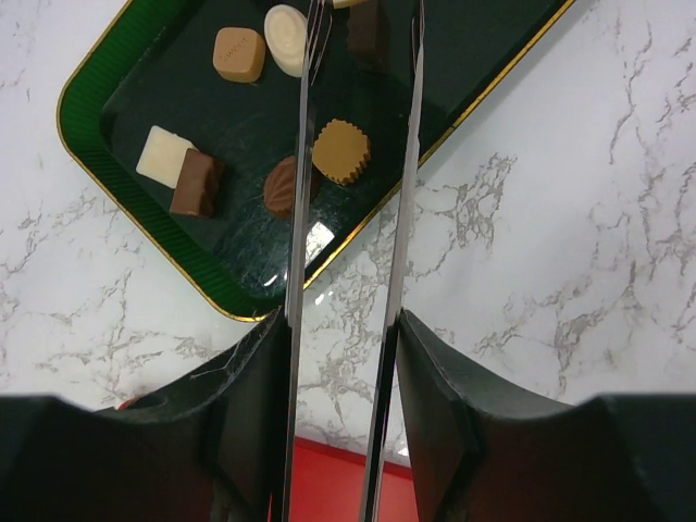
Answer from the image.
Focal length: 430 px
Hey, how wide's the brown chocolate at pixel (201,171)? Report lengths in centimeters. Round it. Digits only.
2
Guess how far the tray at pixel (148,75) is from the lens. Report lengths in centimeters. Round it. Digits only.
25
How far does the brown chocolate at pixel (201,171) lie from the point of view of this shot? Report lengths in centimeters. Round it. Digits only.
22
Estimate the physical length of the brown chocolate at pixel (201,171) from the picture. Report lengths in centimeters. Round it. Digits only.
3
